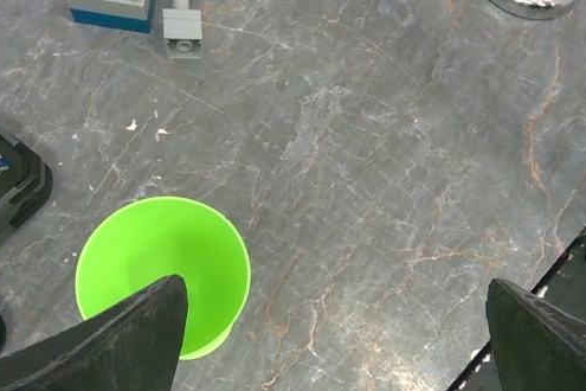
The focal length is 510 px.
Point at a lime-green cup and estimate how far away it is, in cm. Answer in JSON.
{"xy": [165, 236], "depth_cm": 30.1}
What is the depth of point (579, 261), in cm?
50.0
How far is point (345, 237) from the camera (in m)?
0.454
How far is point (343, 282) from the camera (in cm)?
44.4
